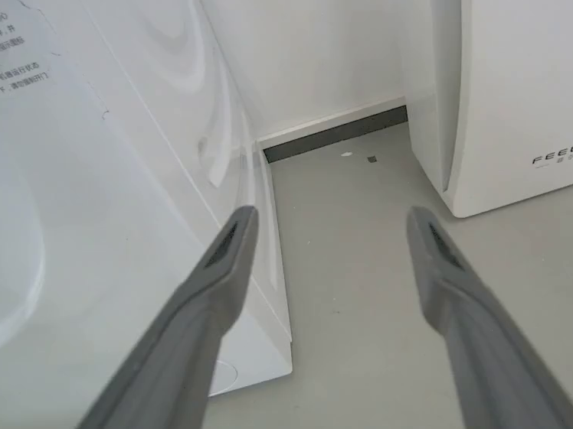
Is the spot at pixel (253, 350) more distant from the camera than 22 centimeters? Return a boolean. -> True
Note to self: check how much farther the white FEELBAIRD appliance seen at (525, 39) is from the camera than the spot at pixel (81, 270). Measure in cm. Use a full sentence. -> Compared with the spot at pixel (81, 270), the white FEELBAIRD appliance seen at (525, 39) is farther from the lens by 5.8 centimeters.
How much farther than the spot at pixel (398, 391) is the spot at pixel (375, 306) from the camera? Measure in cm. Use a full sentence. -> The depth of the spot at pixel (375, 306) exceeds that of the spot at pixel (398, 391) by 9.2 centimeters.
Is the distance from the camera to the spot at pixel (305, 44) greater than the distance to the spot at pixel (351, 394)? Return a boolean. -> True
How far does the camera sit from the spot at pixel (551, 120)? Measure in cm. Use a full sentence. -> The range from the camera to the spot at pixel (551, 120) is 45.9 centimeters.
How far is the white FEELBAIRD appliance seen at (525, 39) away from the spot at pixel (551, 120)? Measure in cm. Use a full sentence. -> Taking depth into account, the white FEELBAIRD appliance seen at (525, 39) and the spot at pixel (551, 120) are 13.9 centimeters apart.
